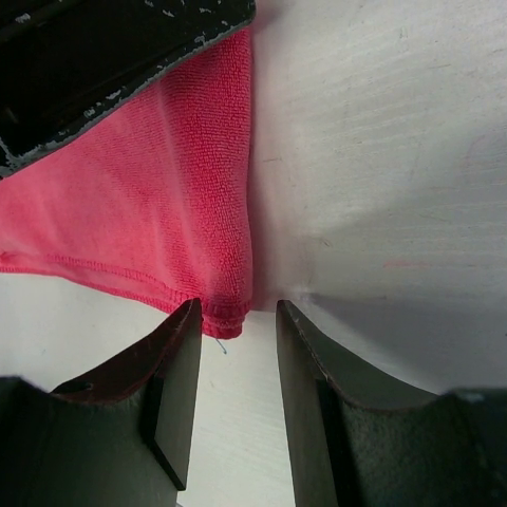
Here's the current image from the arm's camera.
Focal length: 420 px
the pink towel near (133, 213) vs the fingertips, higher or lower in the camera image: higher
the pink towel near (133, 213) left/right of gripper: left
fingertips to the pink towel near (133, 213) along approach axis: 6 centimeters
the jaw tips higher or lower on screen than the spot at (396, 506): higher
